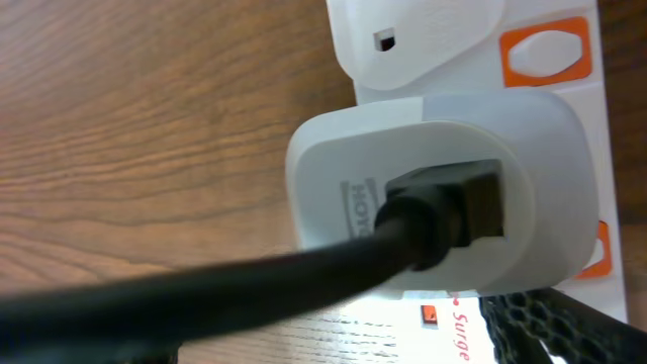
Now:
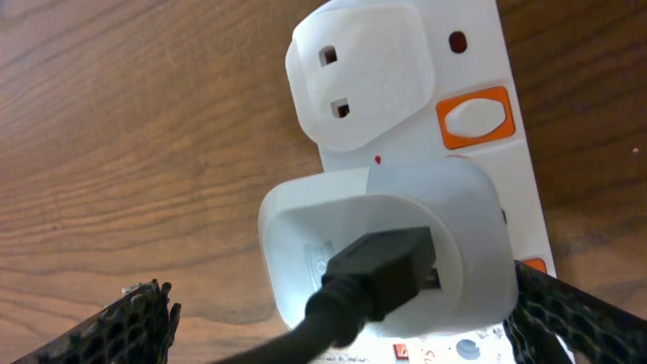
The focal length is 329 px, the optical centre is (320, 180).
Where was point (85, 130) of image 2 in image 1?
[98, 73]
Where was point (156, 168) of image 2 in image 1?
[171, 114]
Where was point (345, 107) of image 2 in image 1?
[389, 40]
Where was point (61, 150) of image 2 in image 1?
[73, 93]
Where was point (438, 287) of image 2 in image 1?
[500, 235]
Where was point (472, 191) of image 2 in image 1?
[553, 124]
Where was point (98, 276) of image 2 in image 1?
[108, 226]
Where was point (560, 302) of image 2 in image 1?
on the gripper
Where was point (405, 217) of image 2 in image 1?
[470, 150]
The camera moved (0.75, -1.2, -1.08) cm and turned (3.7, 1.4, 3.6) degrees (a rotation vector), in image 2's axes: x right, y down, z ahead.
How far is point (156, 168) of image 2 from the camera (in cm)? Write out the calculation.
Match in image 1: (171, 114)
Lens distortion: small
Without the rotation = (171, 114) rotated by (-3.7, -1.4, -3.6) degrees = (160, 145)
Disparity in y = 145 - 168 = -23 px
Pixels from centre = 145 - 180 = -35 px
Depth = (focal length * move down - pixels from centre * move ahead) / disparity = (329 * (-1.2) - (-35) * (-1.08)) / (-23) = (-394.8 - 37.8) / (-23) = -432.6 / (-23) = 18.8 cm
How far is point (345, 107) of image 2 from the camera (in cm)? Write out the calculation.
Match in image 1: (389, 40)
Lens distortion: small
Without the rotation = (389, 40) rotated by (-3.7, -1.4, -3.6) degrees = (371, 61)
Disparity in y = 61 - 107 = -46 px
Pixels from centre = 61 - 180 = -119 px
Depth = (focal length * move down - pixels from centre * move ahead) / disparity = (329 * (-1.2) - (-119) * (-1.08)) / (-46) = (-394.8 - 128.52) / (-46) = -523.32 / (-46) = 11.4 cm
